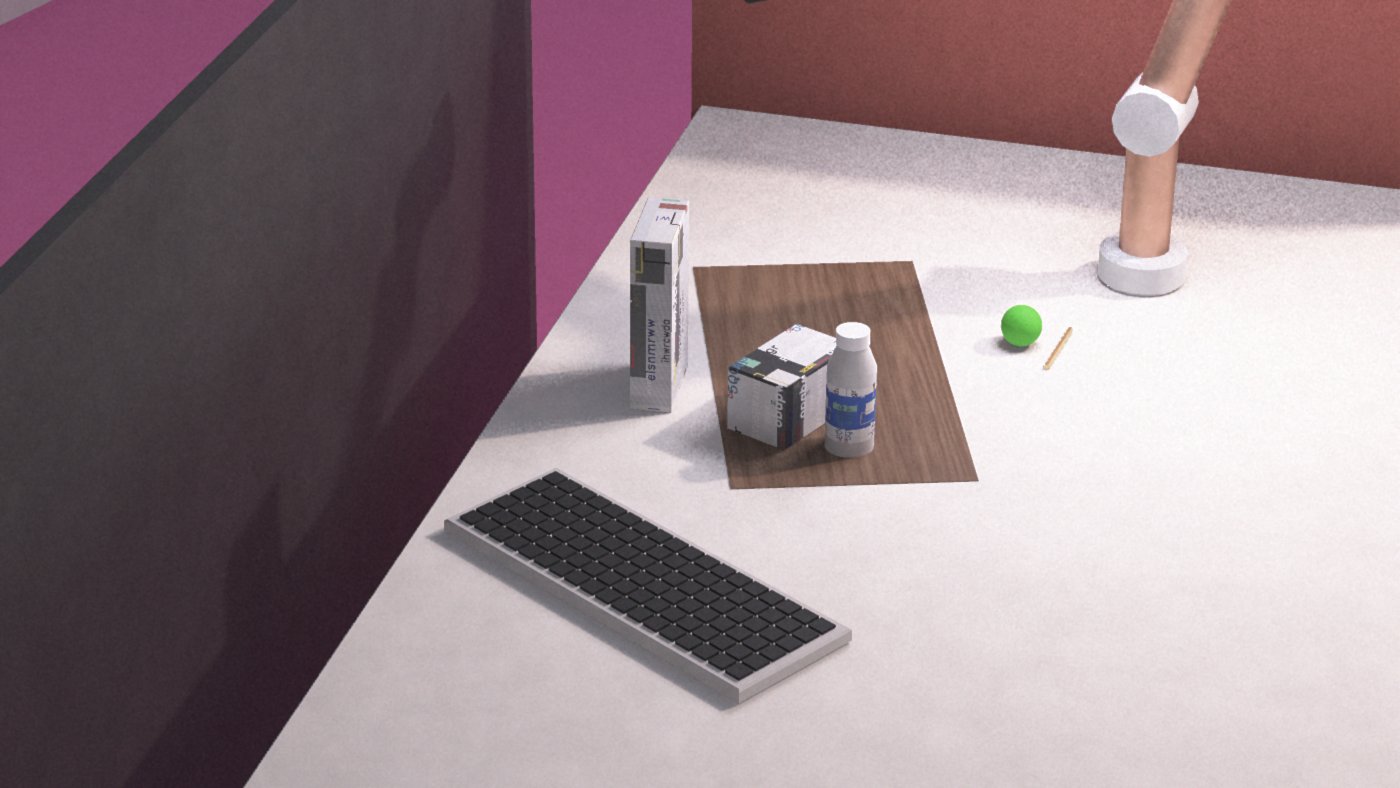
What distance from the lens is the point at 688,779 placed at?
246.1cm

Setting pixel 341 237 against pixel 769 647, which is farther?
pixel 341 237

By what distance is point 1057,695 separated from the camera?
8.413 ft

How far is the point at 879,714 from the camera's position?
99.96 inches

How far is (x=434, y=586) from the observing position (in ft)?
8.845

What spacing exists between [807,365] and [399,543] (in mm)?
662

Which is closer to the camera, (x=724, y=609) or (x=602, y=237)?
(x=724, y=609)

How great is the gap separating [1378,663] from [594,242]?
7.746 feet

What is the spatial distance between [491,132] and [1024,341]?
732mm

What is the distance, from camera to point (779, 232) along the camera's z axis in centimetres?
328.4

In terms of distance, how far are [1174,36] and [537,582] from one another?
0.842 metres

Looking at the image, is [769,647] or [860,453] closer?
[769,647]

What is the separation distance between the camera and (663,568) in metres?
2.692

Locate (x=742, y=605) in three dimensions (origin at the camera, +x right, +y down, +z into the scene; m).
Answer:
(0.035, 0.173, 2.644)

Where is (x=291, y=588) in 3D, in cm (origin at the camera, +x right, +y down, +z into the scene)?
(-39.0, 18.6, 308.4)

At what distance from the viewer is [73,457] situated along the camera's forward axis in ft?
8.376

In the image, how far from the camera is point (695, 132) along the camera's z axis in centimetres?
349.5

